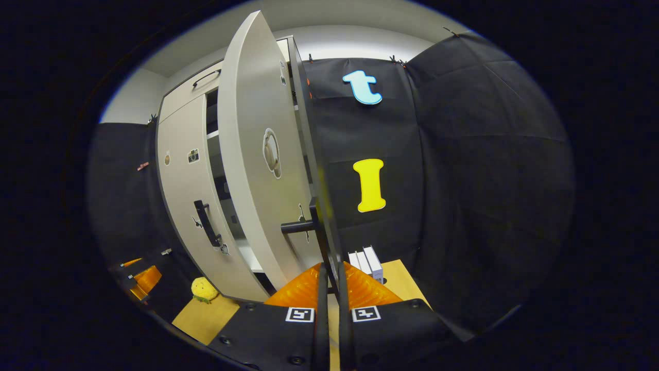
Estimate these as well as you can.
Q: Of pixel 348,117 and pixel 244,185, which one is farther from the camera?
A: pixel 348,117
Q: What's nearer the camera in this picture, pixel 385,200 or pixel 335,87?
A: pixel 335,87
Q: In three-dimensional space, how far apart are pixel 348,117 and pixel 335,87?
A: 18.8 centimeters
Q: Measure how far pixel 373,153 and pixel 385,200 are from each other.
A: 26.9 centimeters
